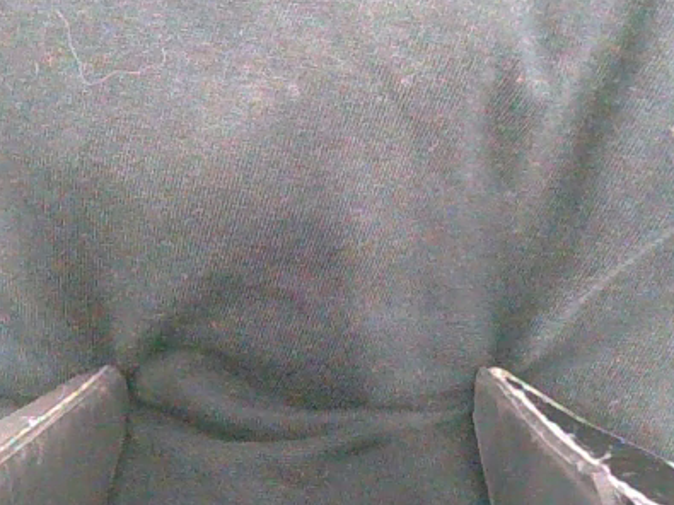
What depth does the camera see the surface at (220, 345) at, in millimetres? About 141 millimetres.
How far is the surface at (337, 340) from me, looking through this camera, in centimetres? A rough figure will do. About 14 centimetres.
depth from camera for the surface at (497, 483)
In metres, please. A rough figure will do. About 0.13 metres.
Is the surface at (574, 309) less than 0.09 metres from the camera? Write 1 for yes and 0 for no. 0
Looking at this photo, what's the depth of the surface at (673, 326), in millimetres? About 138 millimetres.
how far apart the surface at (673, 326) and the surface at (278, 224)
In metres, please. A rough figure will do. About 0.09 metres.
